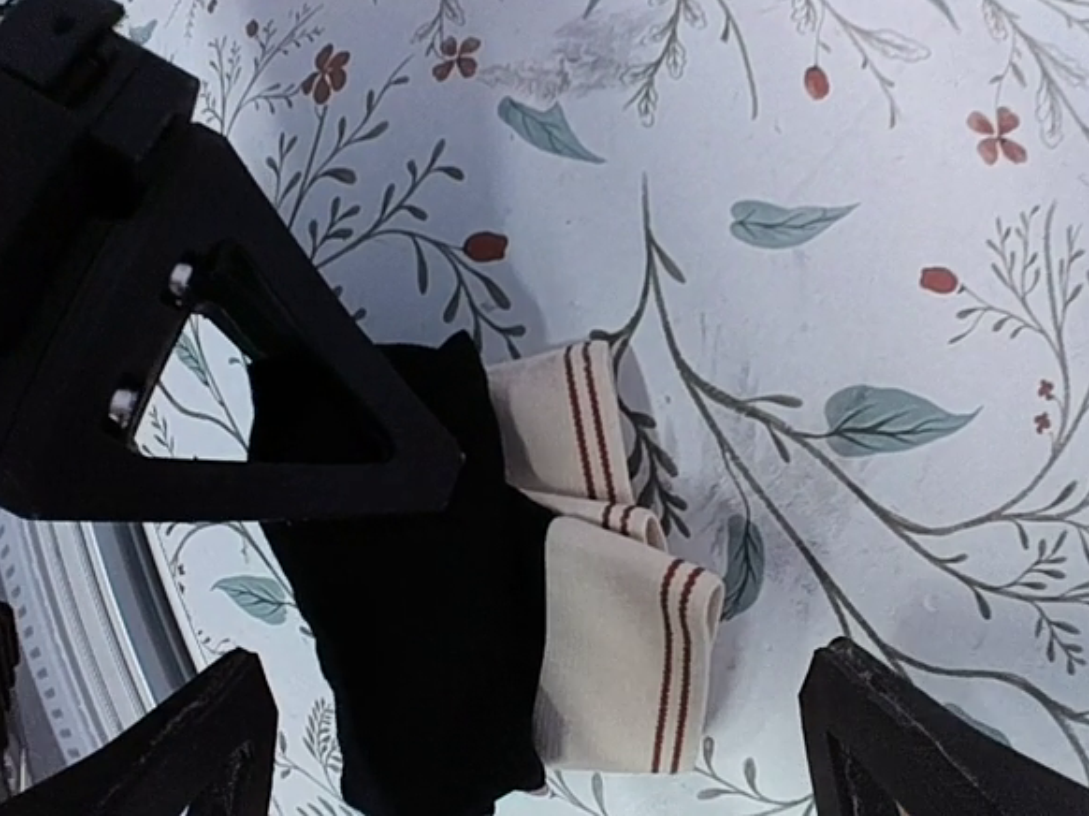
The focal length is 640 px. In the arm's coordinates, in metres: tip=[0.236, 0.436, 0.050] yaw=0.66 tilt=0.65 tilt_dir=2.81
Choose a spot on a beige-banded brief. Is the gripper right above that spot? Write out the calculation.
Beige-banded brief: at (605, 648)
Going straight down, the gripper lands at: (589, 638)
Gap right in the picture ~ 0.003 m
Gap up in the picture ~ -0.002 m
Picture right, in the arm's axes = (cos(yaw), sin(yaw)) = (cos(0.66), sin(0.66)) = (0.790, 0.613)
Picture up, in the arm's axes = (-sin(yaw), cos(yaw)) = (-0.613, 0.790)
Move = gap right * picture right + gap up * picture up = 0.003 * (0.790, 0.613) + (-0.002) * (-0.613, 0.790) = (0.004, 0.000) m
New position = tip + move = (0.236, 0.436) + (0.004, 0.000) = (0.240, 0.436) m
Length of the move = sqrt(0.004**2 + 0.000**2) = 0.004 m
Lined up (within 0.02 m)? 0.004 < 0.02, so yes
